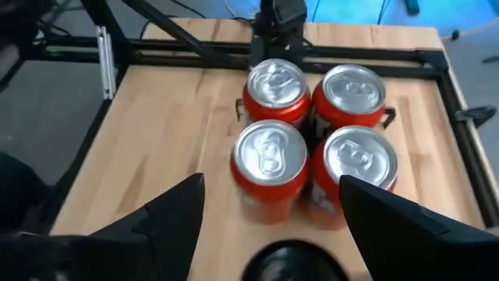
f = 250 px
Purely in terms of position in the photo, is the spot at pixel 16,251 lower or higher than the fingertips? lower
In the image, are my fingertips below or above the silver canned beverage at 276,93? below
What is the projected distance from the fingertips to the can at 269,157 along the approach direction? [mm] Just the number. 76
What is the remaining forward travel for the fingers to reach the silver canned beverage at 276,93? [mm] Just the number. 123
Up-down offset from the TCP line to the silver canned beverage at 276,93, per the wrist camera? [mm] 18 up
